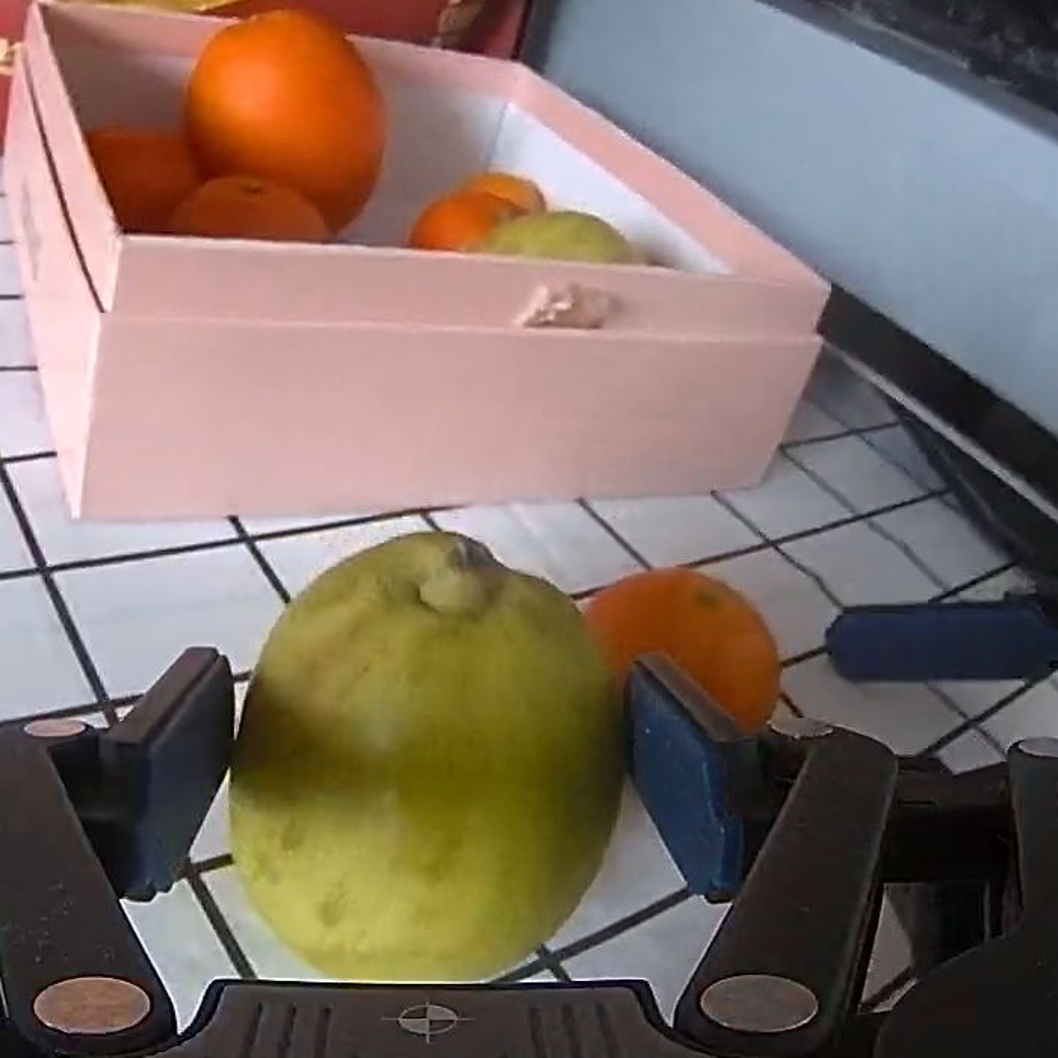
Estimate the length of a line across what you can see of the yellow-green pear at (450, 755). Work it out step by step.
True size ~ 4.6 cm
Edges: (235, 755), (623, 755)
Size in pixels = 623 - 235 = 388 px
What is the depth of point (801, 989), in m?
0.062
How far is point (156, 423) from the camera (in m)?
0.231
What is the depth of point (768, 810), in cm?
10.0
